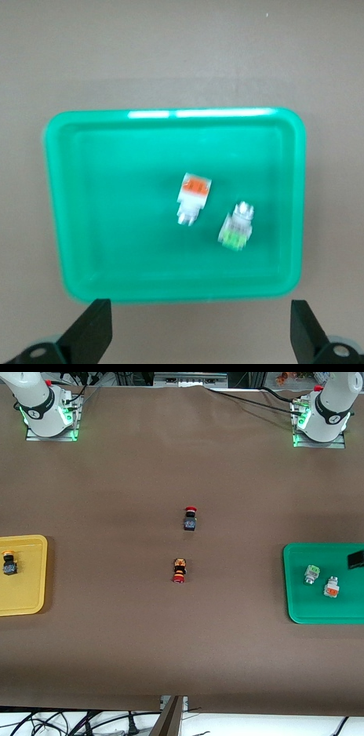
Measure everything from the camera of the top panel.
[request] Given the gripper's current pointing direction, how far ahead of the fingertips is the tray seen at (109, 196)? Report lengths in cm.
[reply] 26.2 cm
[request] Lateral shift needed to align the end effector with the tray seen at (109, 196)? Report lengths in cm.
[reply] 14.6 cm to the left
